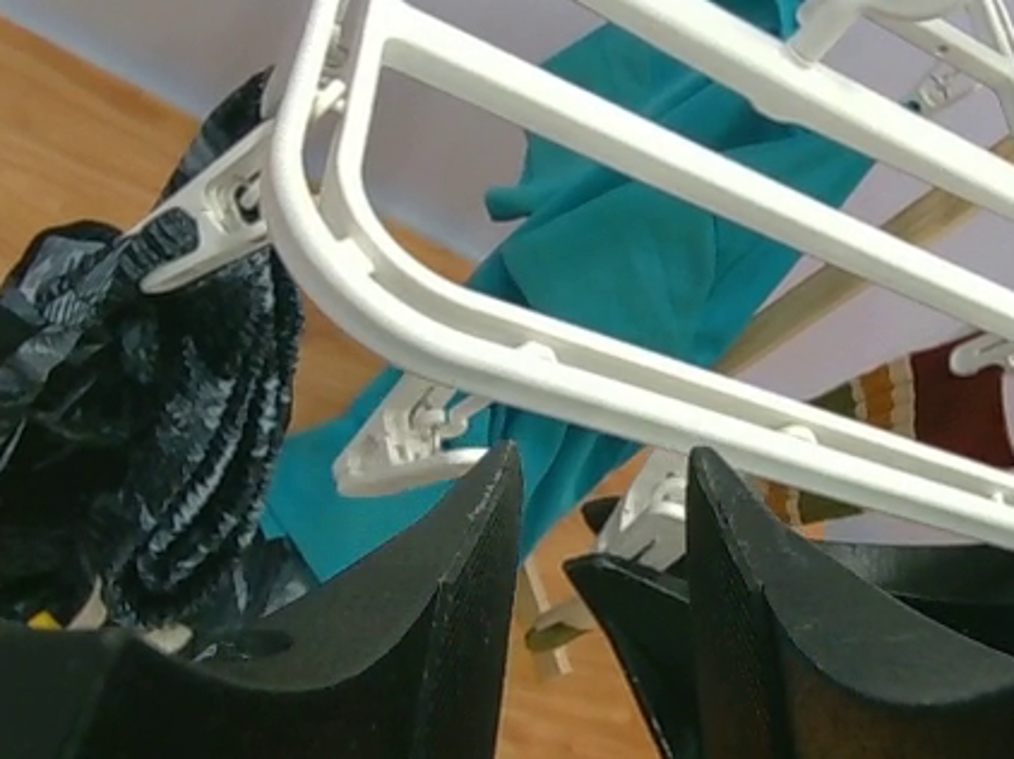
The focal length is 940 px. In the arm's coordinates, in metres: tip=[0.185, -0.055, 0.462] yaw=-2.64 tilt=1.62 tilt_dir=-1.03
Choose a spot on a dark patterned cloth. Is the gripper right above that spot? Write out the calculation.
Dark patterned cloth: pixel (82, 450)
Going straight down, the gripper lands: below the image
Error right in the image: about -0.049 m
Error up in the image: about 0.110 m
Image right, in the arm's axes = (cos(yaw), sin(yaw)) = (cos(-2.64), sin(-2.64)) = (-0.877, -0.481)
Image up, in the arm's axes = (-sin(yaw), cos(yaw)) = (0.481, -0.877)
Move = error right * image right + error up * image up = -0.049 * (-0.877, -0.481) + 0.110 * (0.481, -0.877) = (0.096, -0.073) m
Target = tip + move = (0.185, -0.055) + (0.096, -0.073) = (0.281, -0.128) m
Distance to move = sqrt(0.096^2 + (-0.073)^2) = 0.121 m
Lined up (within 0.02 m)? 0.121 >= 0.02, so no
